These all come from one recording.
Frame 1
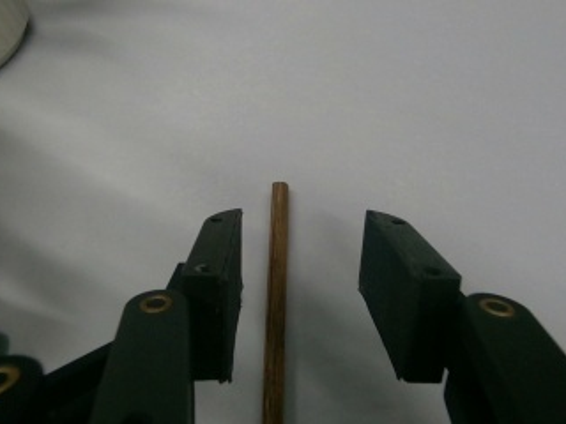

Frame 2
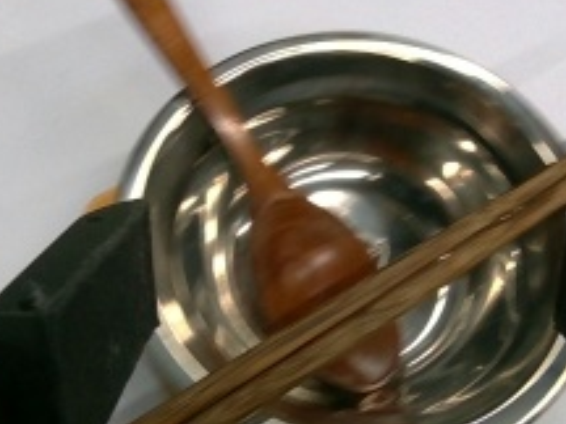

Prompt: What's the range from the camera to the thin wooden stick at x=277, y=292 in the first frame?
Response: 4.9 in.

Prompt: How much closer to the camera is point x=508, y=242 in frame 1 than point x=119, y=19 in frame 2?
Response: 5.0 in.

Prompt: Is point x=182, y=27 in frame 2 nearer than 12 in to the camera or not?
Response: Yep.

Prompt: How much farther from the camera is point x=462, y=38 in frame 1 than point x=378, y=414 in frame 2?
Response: 1.2 in.

